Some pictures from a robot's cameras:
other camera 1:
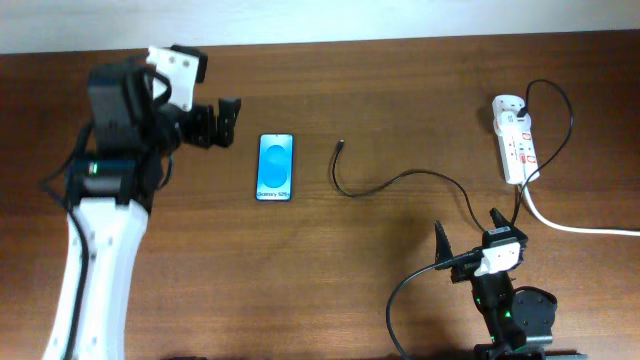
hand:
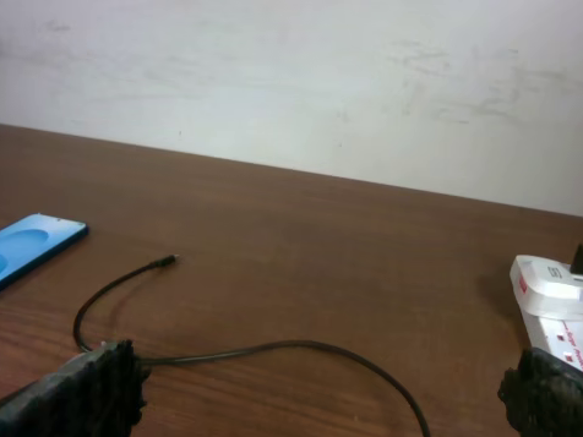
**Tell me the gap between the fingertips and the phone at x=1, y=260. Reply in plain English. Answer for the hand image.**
Measured at the fingertips, my distance to the phone at x=1, y=260 is 408mm.

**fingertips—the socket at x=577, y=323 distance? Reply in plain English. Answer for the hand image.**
The gap from the gripper tips to the socket at x=577, y=323 is around 323mm.

